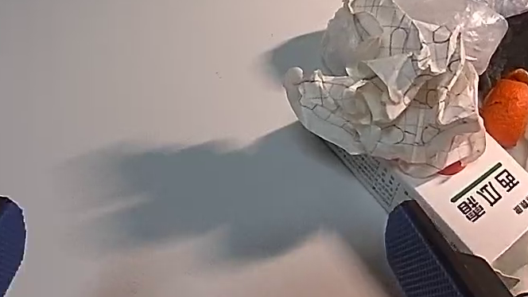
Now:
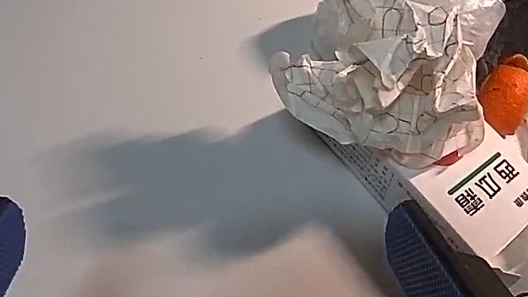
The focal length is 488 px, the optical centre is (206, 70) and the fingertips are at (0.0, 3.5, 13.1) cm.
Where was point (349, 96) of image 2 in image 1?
[358, 109]
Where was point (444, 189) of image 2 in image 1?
[448, 196]
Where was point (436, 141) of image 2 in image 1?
[440, 151]
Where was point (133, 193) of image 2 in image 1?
[149, 200]
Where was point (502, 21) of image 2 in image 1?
[505, 37]
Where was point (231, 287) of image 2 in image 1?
[242, 290]
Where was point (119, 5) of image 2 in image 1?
[134, 21]
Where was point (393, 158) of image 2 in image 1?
[399, 167]
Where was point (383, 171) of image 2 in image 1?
[390, 180]
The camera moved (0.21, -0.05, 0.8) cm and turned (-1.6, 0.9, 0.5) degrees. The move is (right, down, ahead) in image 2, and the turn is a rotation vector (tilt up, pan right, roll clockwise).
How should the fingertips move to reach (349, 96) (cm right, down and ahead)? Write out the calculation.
In image 1: (358, 109)
Lens distortion: small
With the camera's turn undone = (358, 109) rotated by (1.6, -0.9, -0.5) degrees = (350, 94)
Shift in y = 94 - 96 = -2 px, too small to triangulate
Depth ≈ 15.3 cm
Right of the camera = (x - centre x) × depth / focal length = (349 - 206) × 15.3 / 488 = 4.5 cm
Down from the camera = (y - centre y) × depth / focal length = (96 - 70) × 15.3 / 488 = 0.8 cm
From the fingertips = (right, down, depth) - fingertips = (4.5, 0.8, 15.3) - (0.0, 3.5, 13.1) = (4.5, -2.7, 2.2) cm
Between the fingers? no
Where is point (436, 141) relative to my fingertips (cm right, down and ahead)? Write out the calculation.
In image 1: (440, 151)
Lens distortion: too large to triangulate
Depth ≈ 14.6 cm
Right of the camera ≈ 7.5 cm
Down from the camera ≈ 2.3 cm
From the fingertips = (right, down, depth) - fingertips = (7.5, 2.3, 14.6) - (0.0, 3.5, 13.1) = (7.5, -1.2, 1.5) cm
Between the fingers? no
